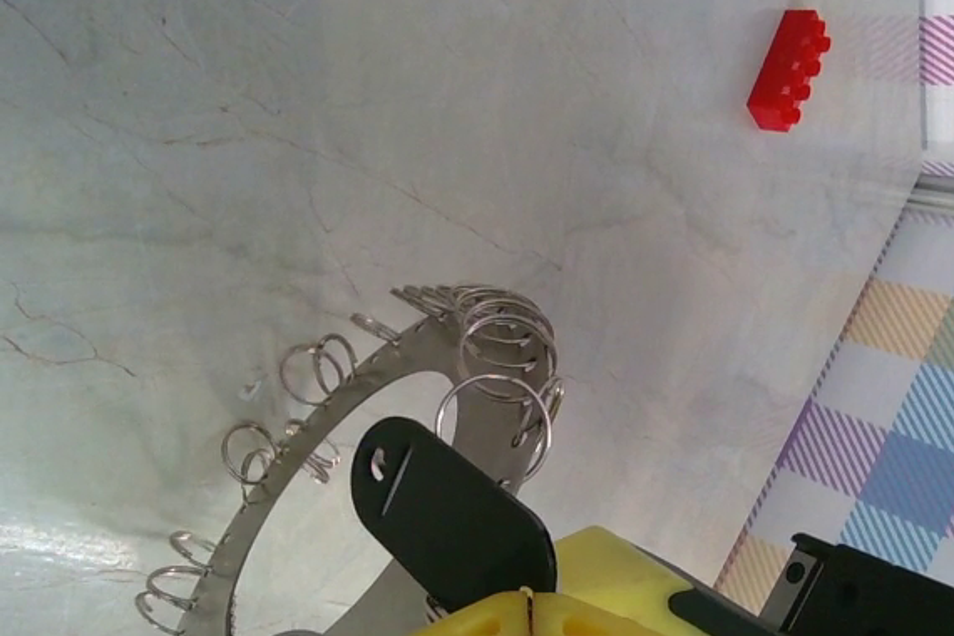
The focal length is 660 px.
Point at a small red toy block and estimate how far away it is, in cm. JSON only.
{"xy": [794, 61], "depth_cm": 39.9}
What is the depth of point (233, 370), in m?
0.22
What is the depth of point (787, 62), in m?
0.40
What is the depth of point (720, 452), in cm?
57.2
